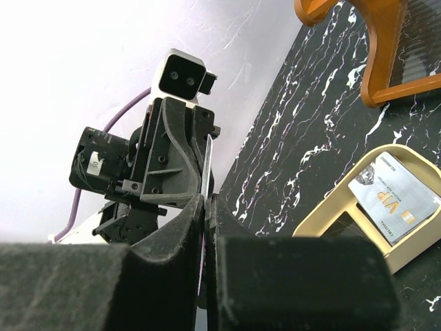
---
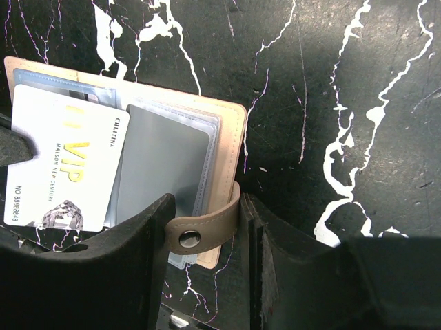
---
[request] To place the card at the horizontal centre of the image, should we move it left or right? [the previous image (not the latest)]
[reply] Left
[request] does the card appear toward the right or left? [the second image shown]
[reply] Left
